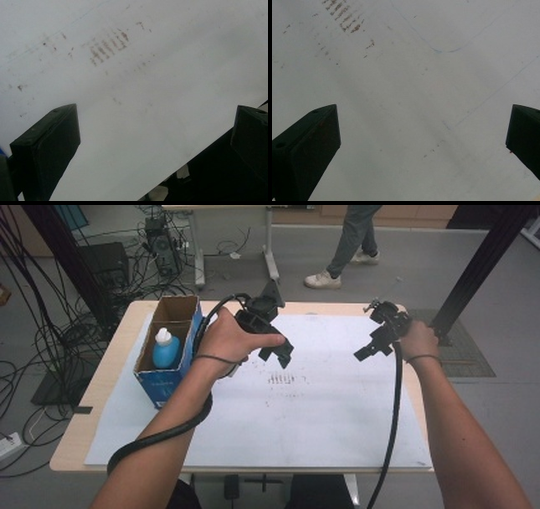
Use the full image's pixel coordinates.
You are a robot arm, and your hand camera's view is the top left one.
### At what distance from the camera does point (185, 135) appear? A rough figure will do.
It's 316 mm away.

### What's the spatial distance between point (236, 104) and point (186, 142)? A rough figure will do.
~117 mm

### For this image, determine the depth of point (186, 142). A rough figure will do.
Looks like 317 mm.

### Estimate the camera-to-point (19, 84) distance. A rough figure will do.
Depth: 275 mm.

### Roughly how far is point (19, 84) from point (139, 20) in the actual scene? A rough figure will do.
About 212 mm, straight-line.

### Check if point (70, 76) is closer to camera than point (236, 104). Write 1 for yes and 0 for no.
1

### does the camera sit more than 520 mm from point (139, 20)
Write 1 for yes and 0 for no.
0

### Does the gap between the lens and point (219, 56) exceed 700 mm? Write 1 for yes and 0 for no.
0

